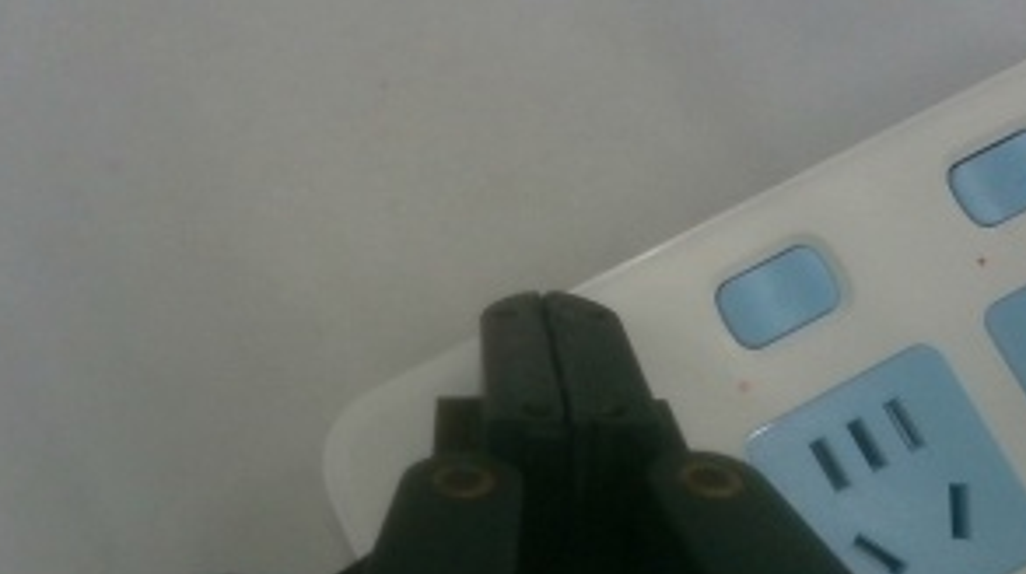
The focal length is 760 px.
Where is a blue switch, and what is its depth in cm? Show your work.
Pixel: (782, 295)
Opposite edges: (726, 324), (828, 270)
Size in the image = √((828 − 726)² + (324 − 270)²) = 115 px
True size ≈ 1.8 cm
Depth = focal length × true size ÷ size in the image = 760 × 1.8 ÷ 115 = 11.9 cm
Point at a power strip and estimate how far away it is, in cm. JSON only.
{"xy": [922, 330], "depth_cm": 11.4}
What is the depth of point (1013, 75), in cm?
12.1
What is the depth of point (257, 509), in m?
0.139
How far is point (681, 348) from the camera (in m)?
0.114
